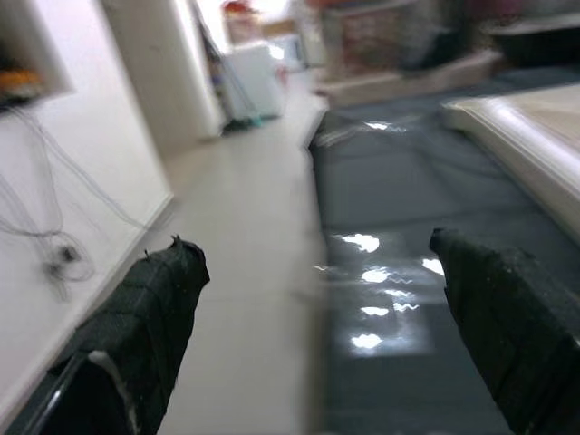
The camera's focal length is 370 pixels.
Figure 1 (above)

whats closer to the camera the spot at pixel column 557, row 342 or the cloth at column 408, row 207 The spot at pixel column 557, row 342.
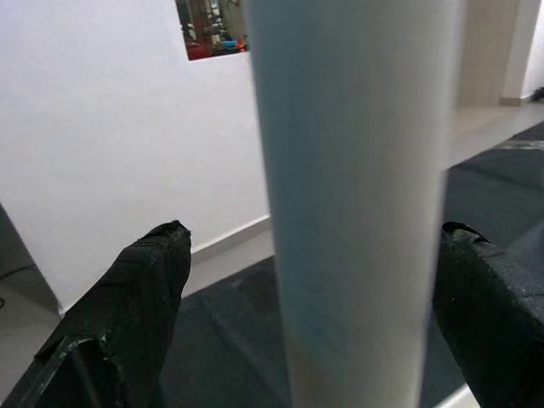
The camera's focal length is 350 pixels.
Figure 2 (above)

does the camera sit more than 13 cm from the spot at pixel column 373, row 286 No.
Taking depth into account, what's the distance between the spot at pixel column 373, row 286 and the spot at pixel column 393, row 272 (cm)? 0.6 cm.
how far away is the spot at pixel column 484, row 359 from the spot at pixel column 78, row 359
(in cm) 7.8 cm.
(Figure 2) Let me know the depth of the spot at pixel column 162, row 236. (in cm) 9.4 cm.
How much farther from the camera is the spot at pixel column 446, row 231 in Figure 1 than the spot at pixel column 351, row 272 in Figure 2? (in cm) 3.0 cm.
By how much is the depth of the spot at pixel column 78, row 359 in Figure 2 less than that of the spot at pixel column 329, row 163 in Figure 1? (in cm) 50.8 cm.
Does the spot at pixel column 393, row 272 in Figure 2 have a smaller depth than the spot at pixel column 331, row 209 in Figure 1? Yes.
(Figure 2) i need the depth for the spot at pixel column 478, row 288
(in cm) 7.3 cm.
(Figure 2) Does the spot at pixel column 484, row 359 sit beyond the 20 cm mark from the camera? No.
